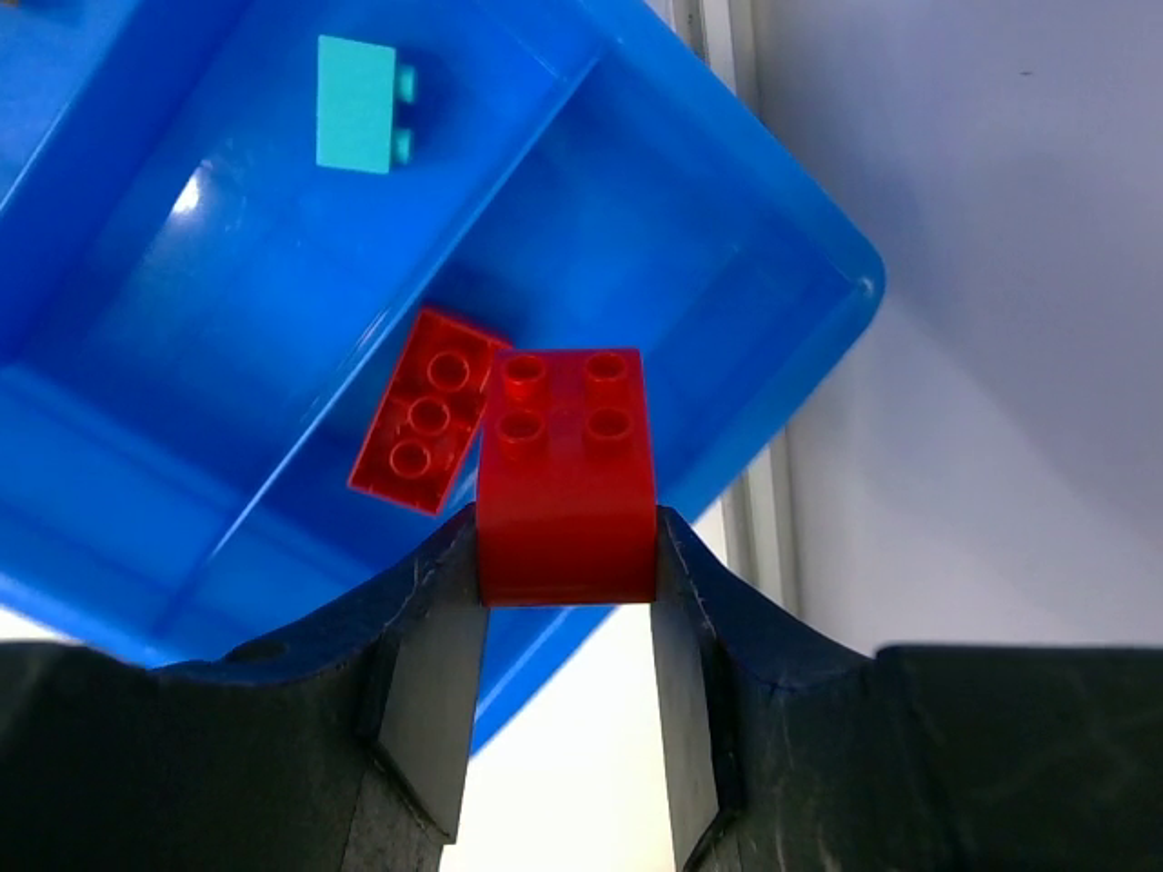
Q1. Set the gripper width for the green lego at column 366, row 77: how wide is it? A rough figure will do.
A1. About 20 millimetres across.

Q2. How far off is the green lego at column 366, row 77 from whoever took this picture? A rough figure will do.
A2. I'd say 183 millimetres.

Q3. How wide is the red lego at column 567, row 522 from the gripper's point of view? A rough figure will do.
A3. It measures about 33 millimetres.

Q4. Tell me the distance between the green lego at column 366, row 77 and the red lego at column 567, row 522. A rough figure will do.
A4. That's roughly 132 millimetres.

Q5. Find which of the blue bin at column 211, row 295 and the red lego at column 567, row 522 lies farther from the camera.
A5. Farther: the blue bin

Q6. What's the biggest dimension of the green lego at column 366, row 77? A rough figure will do.
A6. around 31 millimetres

